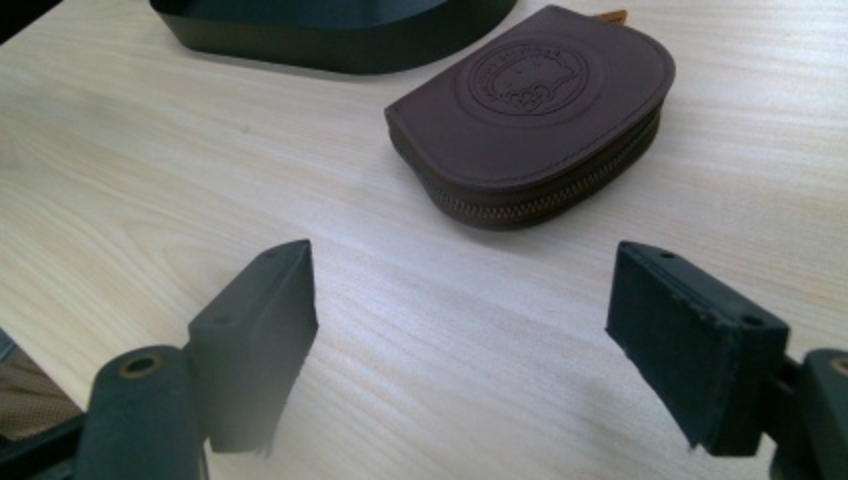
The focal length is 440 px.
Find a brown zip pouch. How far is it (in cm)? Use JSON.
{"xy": [525, 127], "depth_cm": 16.2}
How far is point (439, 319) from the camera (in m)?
0.158
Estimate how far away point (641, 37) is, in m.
0.174
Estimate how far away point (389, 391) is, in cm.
14.8
